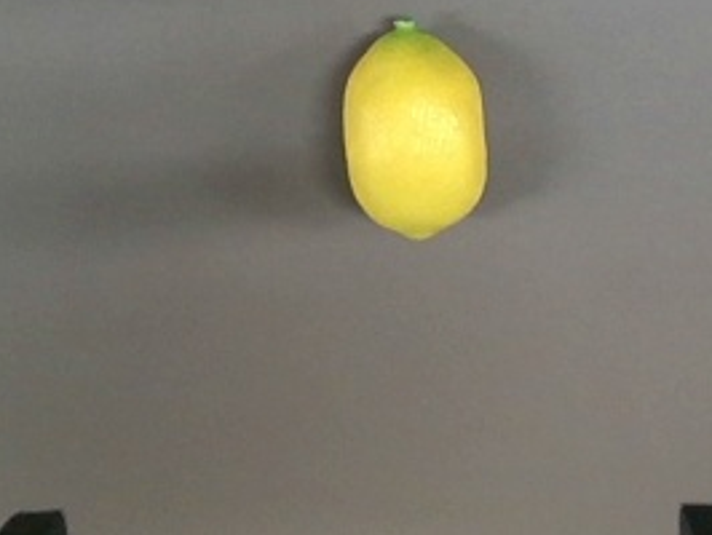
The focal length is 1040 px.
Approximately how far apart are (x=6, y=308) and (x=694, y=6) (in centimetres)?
35.4

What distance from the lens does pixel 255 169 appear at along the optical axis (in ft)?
1.583

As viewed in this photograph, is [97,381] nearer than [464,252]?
No

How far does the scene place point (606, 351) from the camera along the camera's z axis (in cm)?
50.4

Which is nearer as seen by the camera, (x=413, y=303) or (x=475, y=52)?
(x=475, y=52)

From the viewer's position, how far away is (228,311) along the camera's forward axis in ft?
1.684

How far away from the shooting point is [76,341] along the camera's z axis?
1.727ft

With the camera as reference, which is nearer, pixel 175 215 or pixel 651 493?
pixel 175 215

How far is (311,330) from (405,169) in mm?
127

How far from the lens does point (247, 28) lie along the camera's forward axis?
0.456 meters

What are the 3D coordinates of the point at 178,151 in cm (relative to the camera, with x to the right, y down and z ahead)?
(-8.1, -5.4, 48.2)

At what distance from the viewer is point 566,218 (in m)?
0.478

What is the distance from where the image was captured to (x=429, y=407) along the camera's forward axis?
0.525 m

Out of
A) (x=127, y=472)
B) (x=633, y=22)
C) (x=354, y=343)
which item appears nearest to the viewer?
(x=633, y=22)

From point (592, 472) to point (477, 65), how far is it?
21.9 centimetres

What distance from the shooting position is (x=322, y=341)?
51.5cm

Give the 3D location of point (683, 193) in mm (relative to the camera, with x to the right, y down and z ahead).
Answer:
(152, -34, 469)

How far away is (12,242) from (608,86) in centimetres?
28.9

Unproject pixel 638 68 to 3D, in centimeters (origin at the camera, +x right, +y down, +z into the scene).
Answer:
(12.6, -8.8, 44.7)

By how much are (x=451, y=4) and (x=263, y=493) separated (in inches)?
10.60

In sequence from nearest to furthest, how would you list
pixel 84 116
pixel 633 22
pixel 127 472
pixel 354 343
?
pixel 633 22, pixel 84 116, pixel 354 343, pixel 127 472

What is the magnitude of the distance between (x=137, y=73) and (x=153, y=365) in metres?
0.147

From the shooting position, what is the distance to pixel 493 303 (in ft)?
1.638
